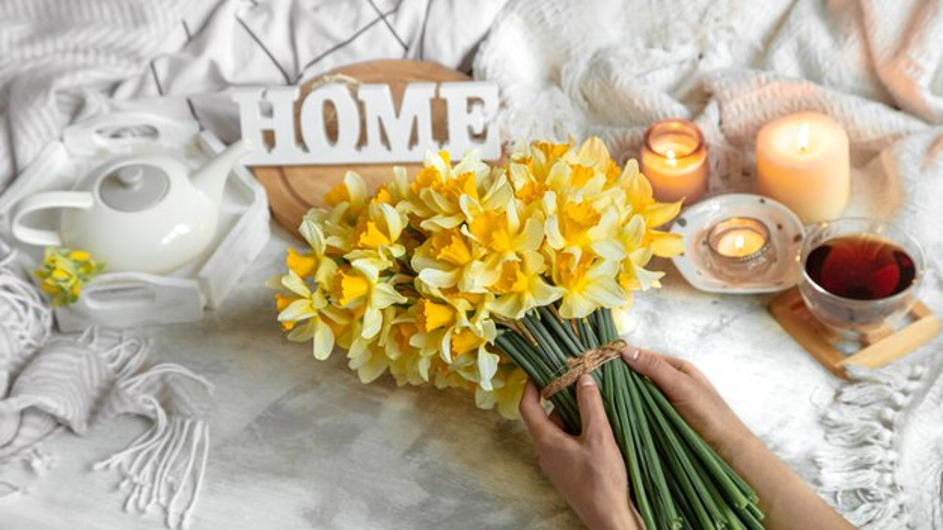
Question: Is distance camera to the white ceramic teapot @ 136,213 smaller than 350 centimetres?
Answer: yes

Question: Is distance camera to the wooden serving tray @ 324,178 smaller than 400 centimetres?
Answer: yes

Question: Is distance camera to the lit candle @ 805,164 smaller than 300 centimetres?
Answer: yes

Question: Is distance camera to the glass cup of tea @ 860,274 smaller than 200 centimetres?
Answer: yes

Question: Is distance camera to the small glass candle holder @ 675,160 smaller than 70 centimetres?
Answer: no

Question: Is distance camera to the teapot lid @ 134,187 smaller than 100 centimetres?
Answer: no

